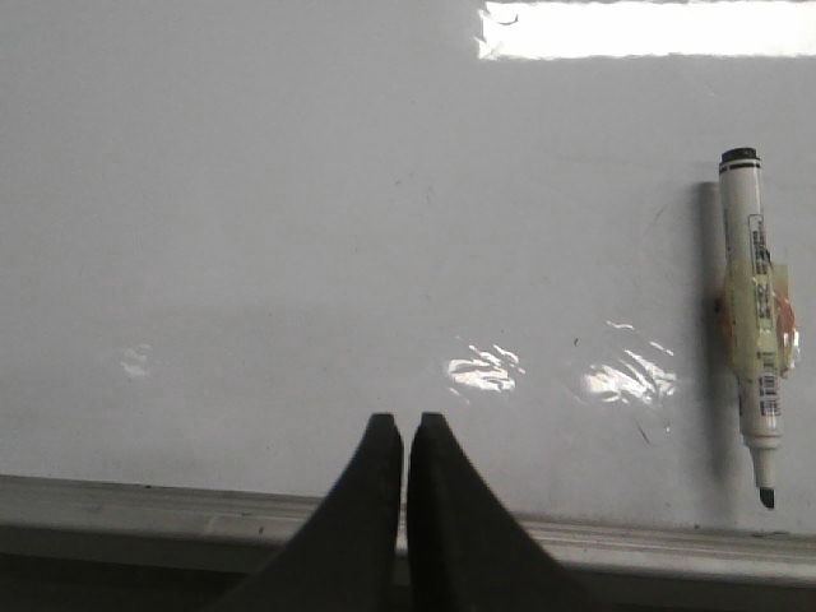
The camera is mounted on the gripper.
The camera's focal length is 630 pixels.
- sideways move to the whiteboard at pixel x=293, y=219: left: 4.5 cm
- the whiteboard offset above or below gripper aim (wrist camera): up: 0.4 cm
- axial distance tip to the whiteboard: 15.6 cm
